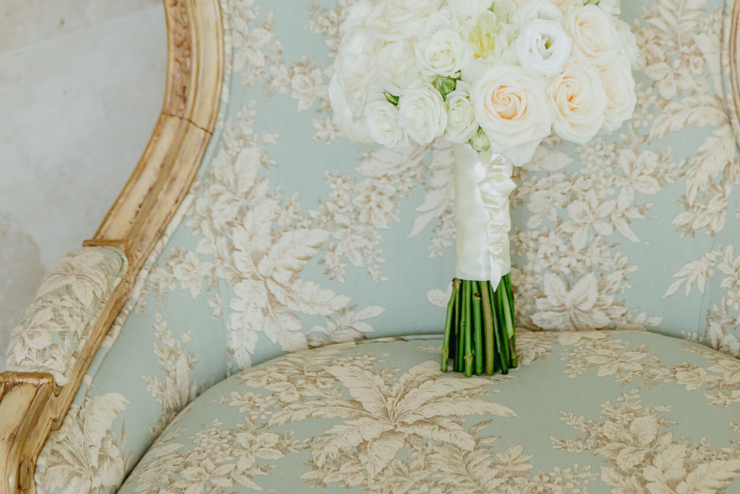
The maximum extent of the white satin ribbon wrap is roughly 0.11m.
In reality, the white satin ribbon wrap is 0.05m wide.
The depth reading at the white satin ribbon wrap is 1.29m.
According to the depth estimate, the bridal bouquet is 1.20m from the camera.
